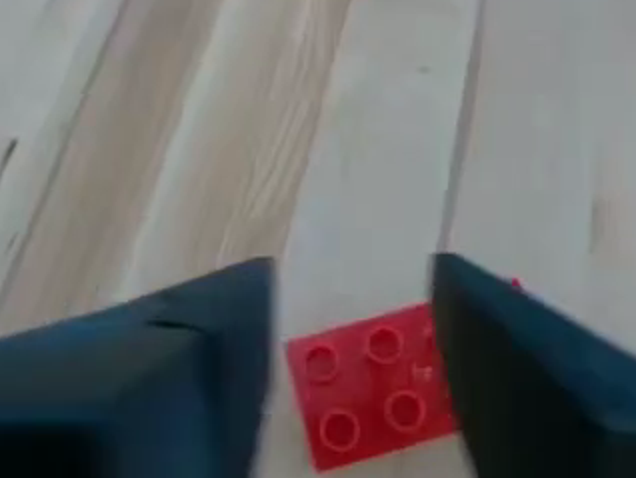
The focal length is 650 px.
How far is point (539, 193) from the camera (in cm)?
19.5
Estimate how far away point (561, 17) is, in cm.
22.0
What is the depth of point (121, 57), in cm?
21.7
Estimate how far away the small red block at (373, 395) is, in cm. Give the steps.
Physical span ≈ 3.1 cm
Edge pixels: (354, 322), (389, 453)
Span in pixels = sqrt((389 - 354)^2 + (453 - 322)^2) = 136 px
Distance = focal length * physical span / span in pixels = 650 * 3.1 / 136 = 14.8 cm
